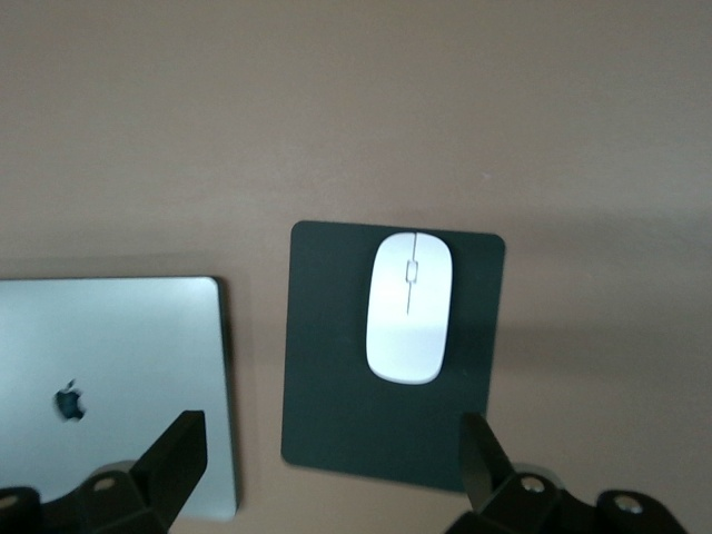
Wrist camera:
Can you tell me how I should move the hand, sideways, vertically and forward or back, to get to the mouse at (412, 278)? Right by 48 millimetres, up by 44 millimetres, forward by 151 millimetres.
How far must you still advance to be level with the silver laptop at (107, 356)? 205 millimetres.
How far left or right of the fingertips is the silver laptop at (107, 356)? Left by 209 millimetres.
